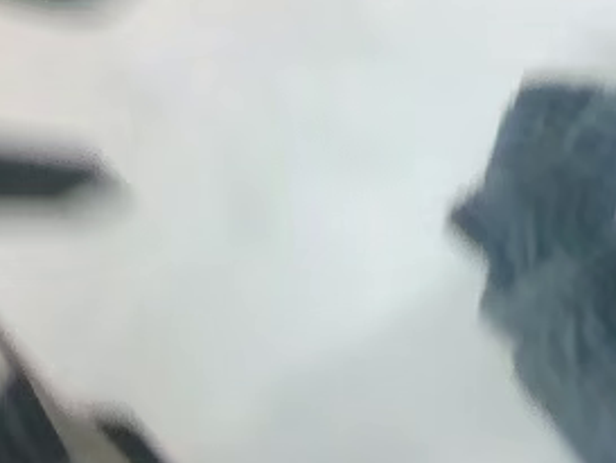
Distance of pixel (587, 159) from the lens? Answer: I'd estimate 44.6 cm.
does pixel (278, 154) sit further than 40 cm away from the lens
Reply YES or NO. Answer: YES
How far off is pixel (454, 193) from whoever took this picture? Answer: 53.0 cm, roughly.
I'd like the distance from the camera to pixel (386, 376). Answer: 53.2 cm or so.
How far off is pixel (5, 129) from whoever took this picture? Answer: It's about 75.5 cm away.
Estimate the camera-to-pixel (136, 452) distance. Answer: Looks like 62.4 cm.
